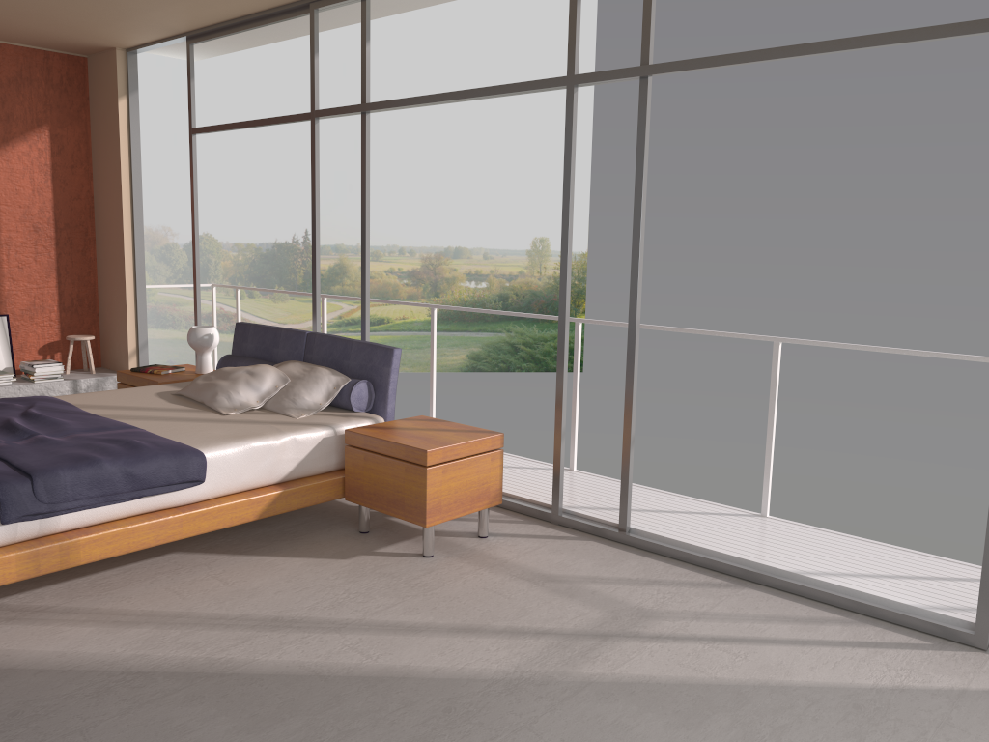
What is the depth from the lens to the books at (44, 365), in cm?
752.0
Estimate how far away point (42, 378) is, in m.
7.527
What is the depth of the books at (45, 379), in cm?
753.5
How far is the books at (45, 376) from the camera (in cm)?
751.4
